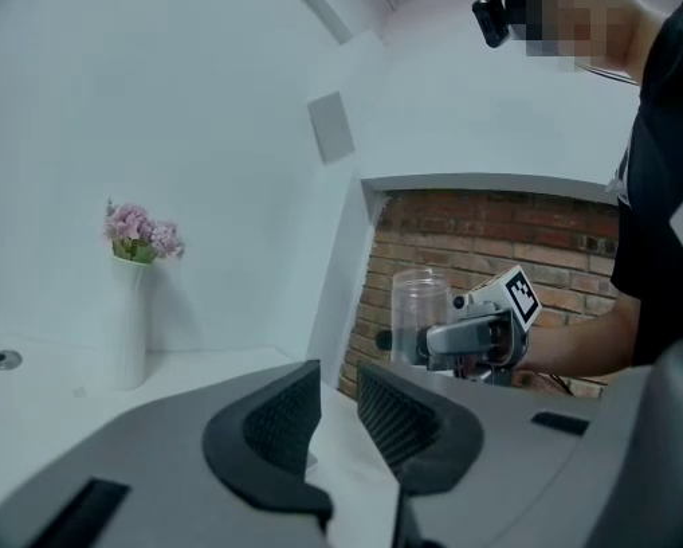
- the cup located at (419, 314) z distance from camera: 20.8 centimetres
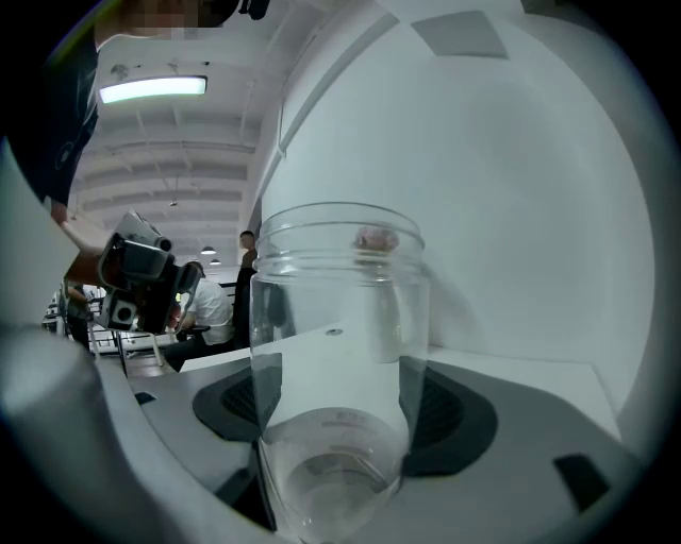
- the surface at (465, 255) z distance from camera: 30.1 centimetres
